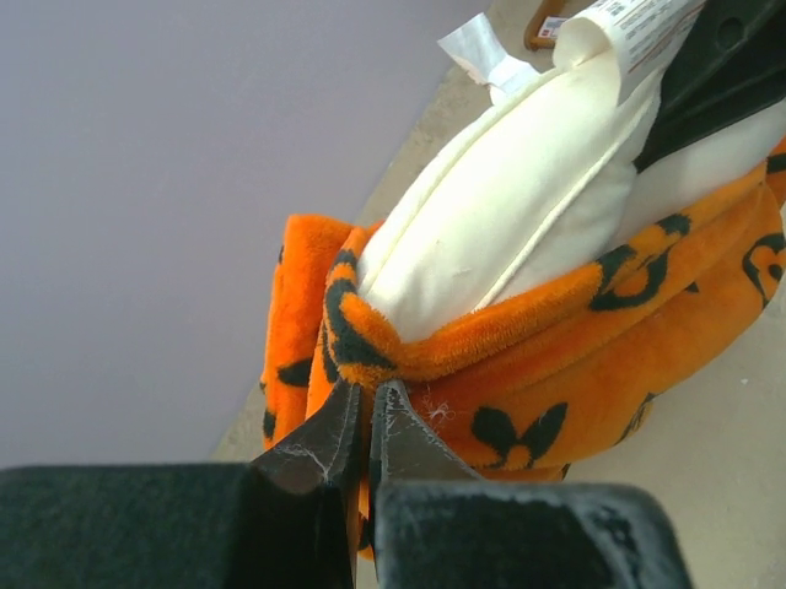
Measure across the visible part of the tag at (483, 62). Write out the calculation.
Physical span: about 2.4 cm
Edges: (469, 76), (502, 45)
Span in pixels = sqrt((502 - 469)^2 + (76 - 45)^2) = 45 px
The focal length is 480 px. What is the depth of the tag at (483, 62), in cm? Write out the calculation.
Depth = focal length * physical span / span in pixels = 480 * 2.4 / 45 = 25.6 cm
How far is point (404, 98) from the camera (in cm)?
82.4
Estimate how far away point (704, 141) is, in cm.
19.4
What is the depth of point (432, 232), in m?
0.150
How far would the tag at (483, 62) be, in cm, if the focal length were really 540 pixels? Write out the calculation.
Depth = focal length * physical span / span in pixels = 540 * 2.4 / 45 = 28.8 cm
